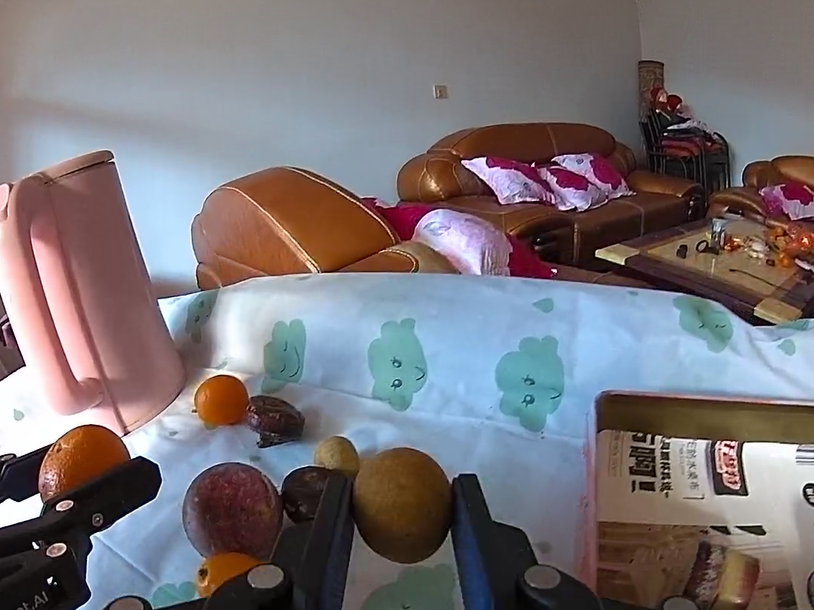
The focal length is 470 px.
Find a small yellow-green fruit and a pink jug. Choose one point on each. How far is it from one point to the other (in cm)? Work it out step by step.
Small yellow-green fruit: pixel (402, 490), depth ≈ 11.1 cm
Pink jug: pixel (91, 334), depth ≈ 28.8 cm
Difference in the image plane ≈ 23.2 cm
Depth difference = 28.8 - 11.1 = 17.7 cm
Straight-line distance = sqrt(difference in the image plane^2 + depth difference^2) = sqrt(23.2^2 + 17.7^2) = 29.2 cm
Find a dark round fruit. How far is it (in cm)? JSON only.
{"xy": [302, 490], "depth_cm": 22.1}
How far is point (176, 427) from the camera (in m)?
0.322
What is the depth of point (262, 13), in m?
1.802
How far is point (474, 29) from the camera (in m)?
2.439
